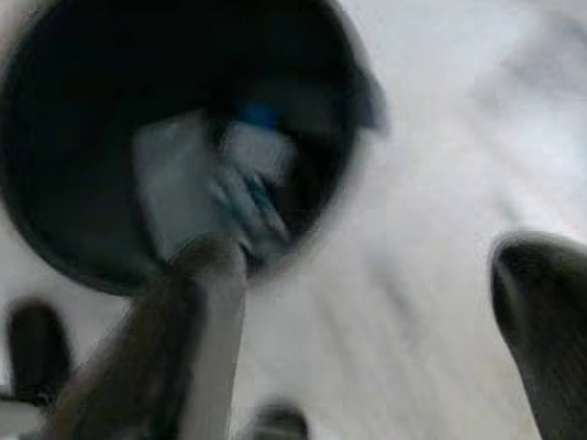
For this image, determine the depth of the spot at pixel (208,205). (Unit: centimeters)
68 cm
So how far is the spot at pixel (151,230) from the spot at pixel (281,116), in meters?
0.21 m
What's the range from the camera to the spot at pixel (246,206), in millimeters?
671 mm
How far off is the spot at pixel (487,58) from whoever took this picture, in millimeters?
727 mm
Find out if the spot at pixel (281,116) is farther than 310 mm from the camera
yep
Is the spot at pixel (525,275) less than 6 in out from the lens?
yep
